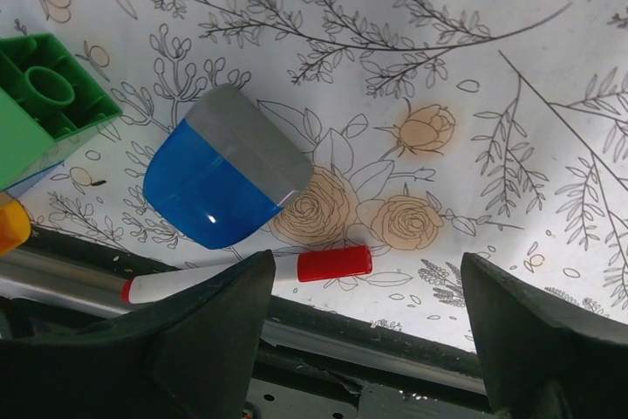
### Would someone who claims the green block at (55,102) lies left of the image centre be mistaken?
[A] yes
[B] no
B

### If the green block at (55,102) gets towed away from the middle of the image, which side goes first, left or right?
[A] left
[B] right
A

